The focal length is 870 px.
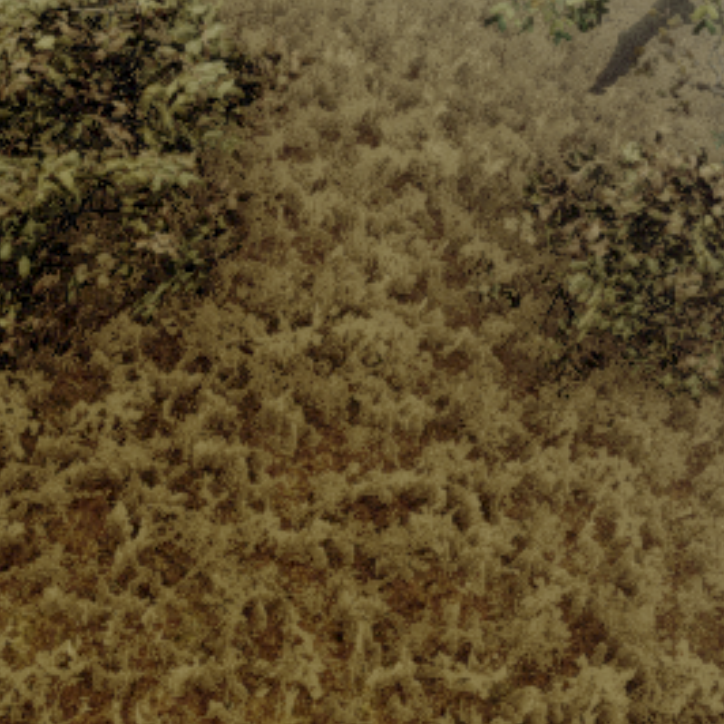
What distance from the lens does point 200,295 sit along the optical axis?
7865 millimetres

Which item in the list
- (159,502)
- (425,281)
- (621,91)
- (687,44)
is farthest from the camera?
(687,44)

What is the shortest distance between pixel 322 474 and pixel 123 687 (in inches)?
88.3

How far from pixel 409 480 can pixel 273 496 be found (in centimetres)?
116

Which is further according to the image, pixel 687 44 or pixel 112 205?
pixel 687 44

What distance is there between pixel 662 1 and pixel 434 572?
25.4 ft

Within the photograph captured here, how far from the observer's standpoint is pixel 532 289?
31.6 ft

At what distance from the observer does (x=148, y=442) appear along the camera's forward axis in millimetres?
7476

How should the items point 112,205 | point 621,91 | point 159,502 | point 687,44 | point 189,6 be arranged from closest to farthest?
point 189,6, point 159,502, point 112,205, point 621,91, point 687,44

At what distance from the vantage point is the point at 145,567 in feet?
22.3

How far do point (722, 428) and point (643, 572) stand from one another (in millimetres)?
2325

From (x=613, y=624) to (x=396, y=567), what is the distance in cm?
193

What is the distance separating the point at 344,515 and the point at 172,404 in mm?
1751

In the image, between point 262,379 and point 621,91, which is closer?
point 262,379

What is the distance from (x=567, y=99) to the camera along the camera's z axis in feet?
38.3

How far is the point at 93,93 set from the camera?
6.43 metres

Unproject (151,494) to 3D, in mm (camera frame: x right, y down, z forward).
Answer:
(-1565, 929, 7151)

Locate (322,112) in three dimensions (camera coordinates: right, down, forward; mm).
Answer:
(-451, -2917, 9874)

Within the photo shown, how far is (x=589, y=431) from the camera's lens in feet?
29.7

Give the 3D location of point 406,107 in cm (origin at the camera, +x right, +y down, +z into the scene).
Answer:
(59, -331, 1088)

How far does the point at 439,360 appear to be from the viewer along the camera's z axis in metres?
8.97

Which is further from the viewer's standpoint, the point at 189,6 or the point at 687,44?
the point at 687,44

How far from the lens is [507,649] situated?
25.1 ft
